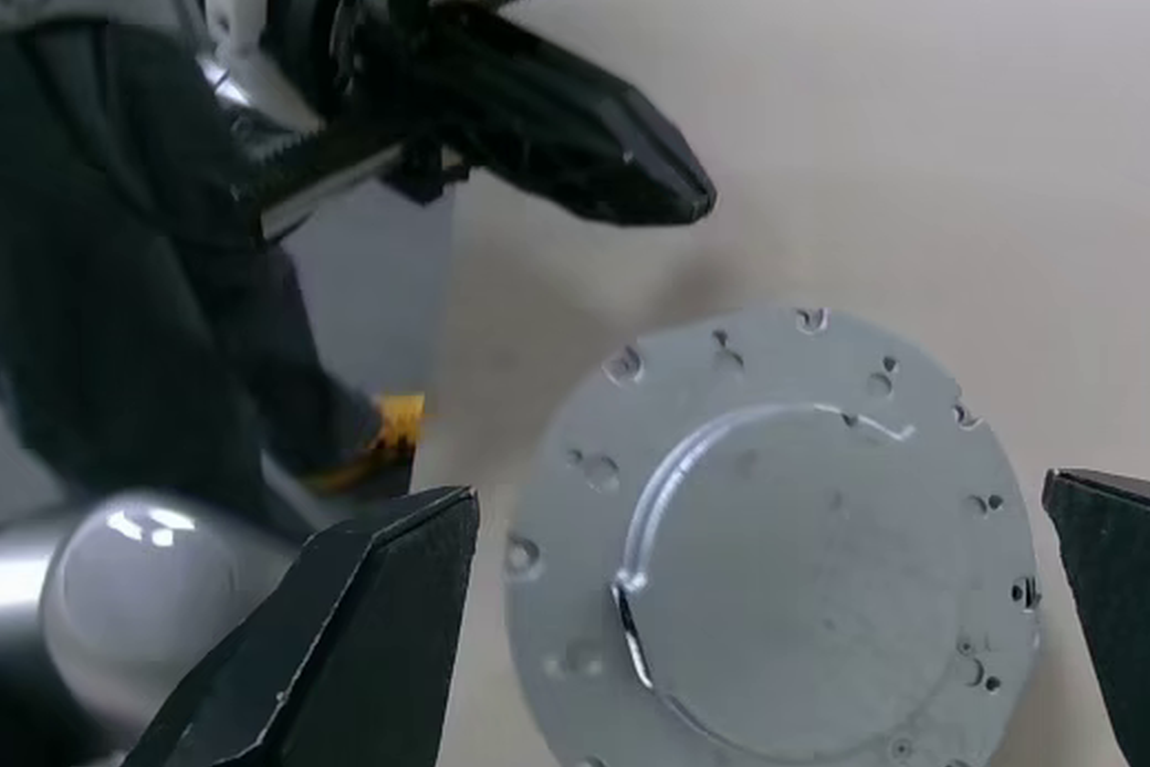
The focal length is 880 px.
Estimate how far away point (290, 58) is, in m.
0.195
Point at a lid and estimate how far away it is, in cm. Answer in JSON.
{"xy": [772, 593], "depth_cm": 12.0}
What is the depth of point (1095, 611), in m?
0.091
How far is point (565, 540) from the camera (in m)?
0.119
